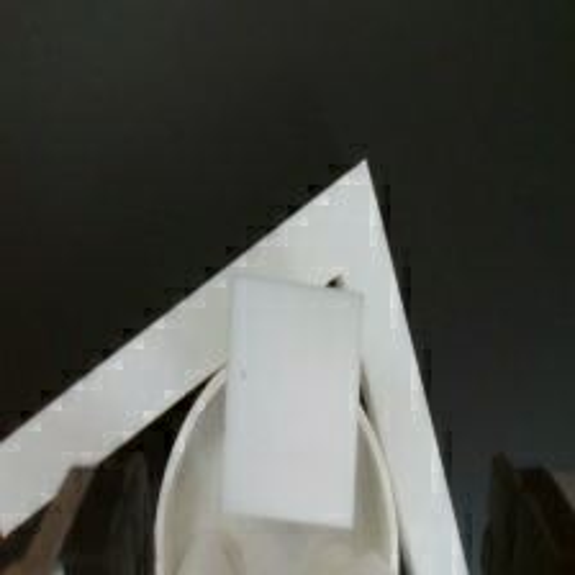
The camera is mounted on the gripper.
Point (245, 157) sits 196 millimetres from the camera.
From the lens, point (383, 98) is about 197 millimetres away.
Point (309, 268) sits 168 millimetres from the camera.
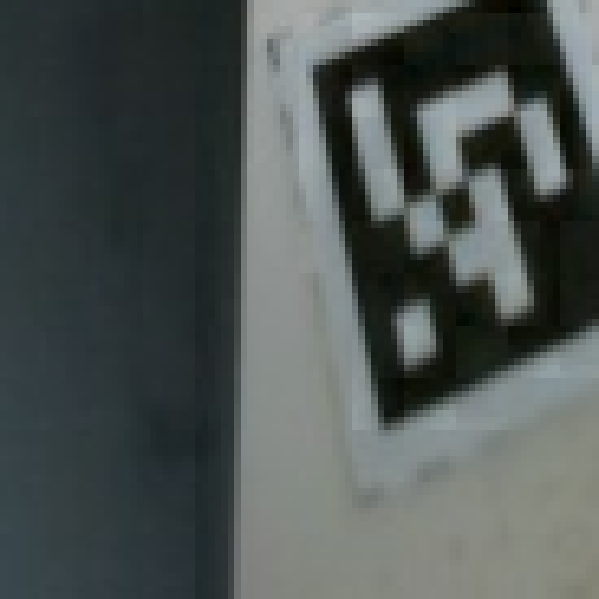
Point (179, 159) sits 171 millimetres from the camera.
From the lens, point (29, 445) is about 178 millimetres away.
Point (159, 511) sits 177 millimetres from the camera.
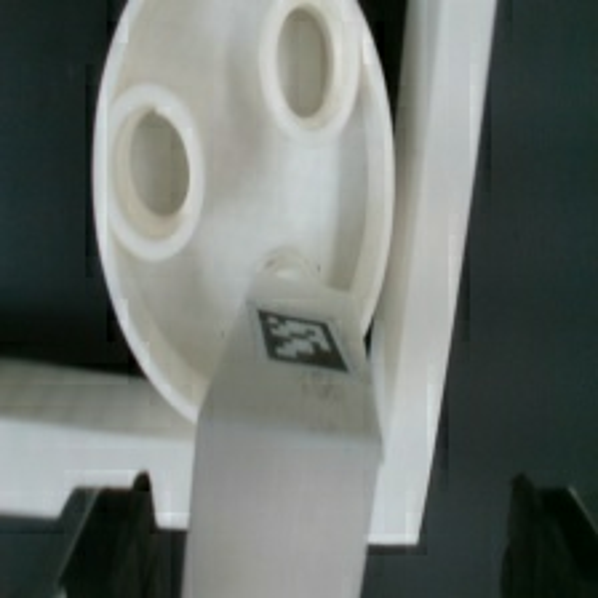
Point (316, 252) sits 172 millimetres from the camera.
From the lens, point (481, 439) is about 211 millimetres away.
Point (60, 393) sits 157 millimetres from the camera.
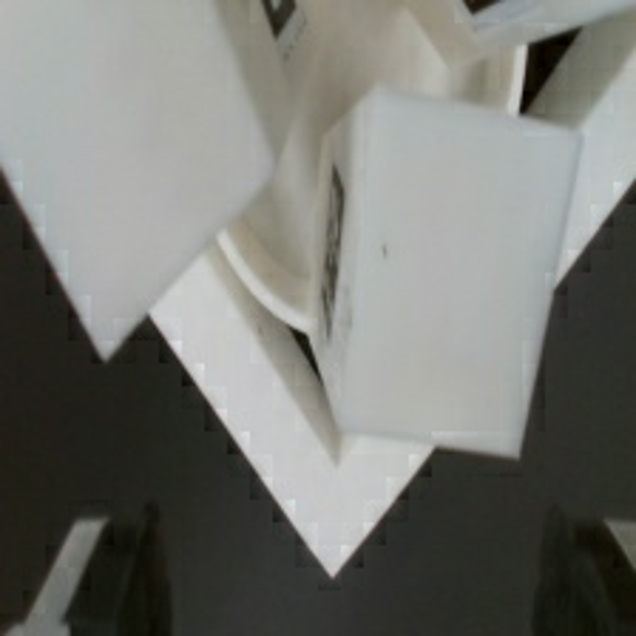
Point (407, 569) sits 203 millimetres from the camera.
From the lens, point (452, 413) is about 83 millimetres away.
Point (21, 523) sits 184 millimetres from the camera.
